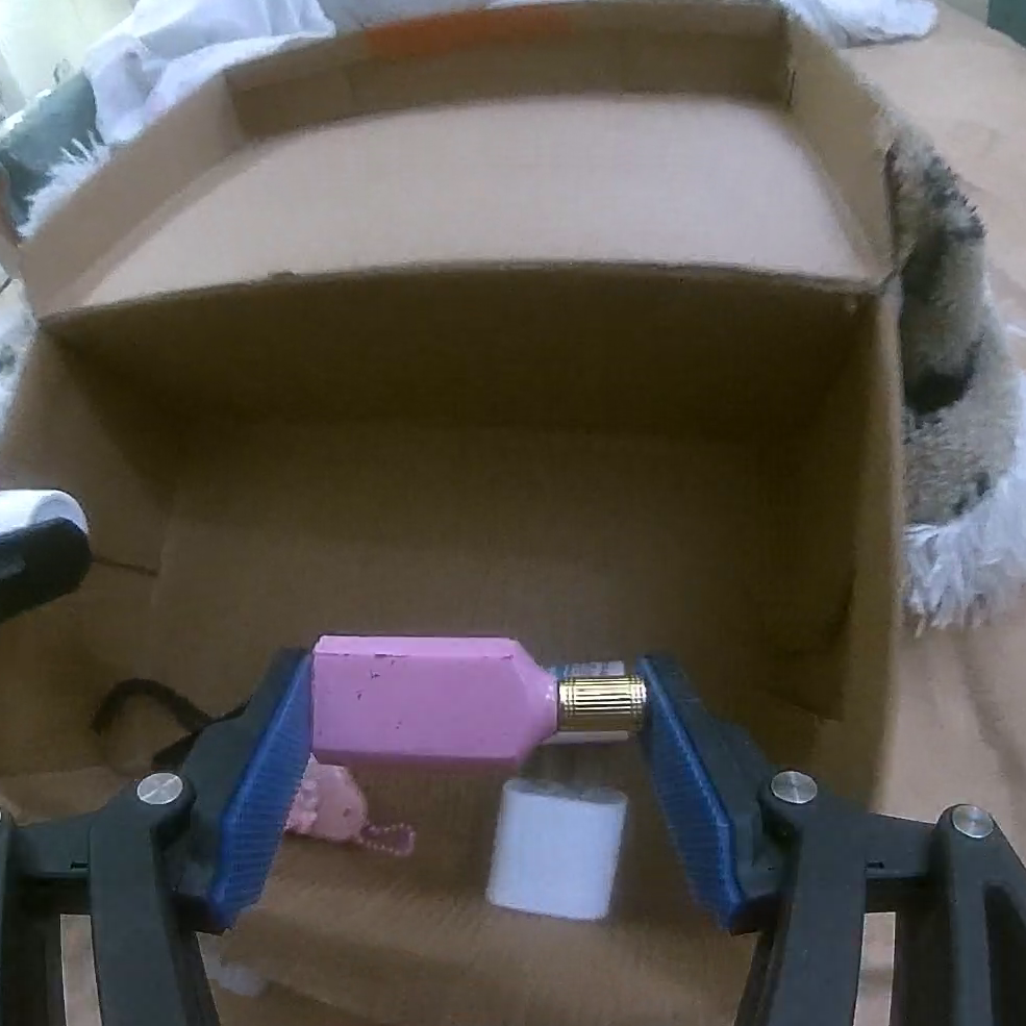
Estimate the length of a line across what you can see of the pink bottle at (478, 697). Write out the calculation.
Real span ≈ 2.2 cm
Opposite edges: (477, 764), (479, 638)
Span in pixels = sqrt((479 - 477)^2 + (764 - 638)^2) = 126 px
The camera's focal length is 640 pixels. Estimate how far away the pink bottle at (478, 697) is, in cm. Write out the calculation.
Distance from the camera = focal length * real span / span in pixels = 640 * 2.2 / 126 = 11.2 cm
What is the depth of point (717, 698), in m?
0.200
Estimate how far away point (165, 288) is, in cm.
17.8
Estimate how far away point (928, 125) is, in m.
0.453
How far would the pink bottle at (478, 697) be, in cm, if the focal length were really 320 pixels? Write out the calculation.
Distance from the camera = focal length * real span / span in pixels = 320 * 2.2 / 126 = 5.6 cm
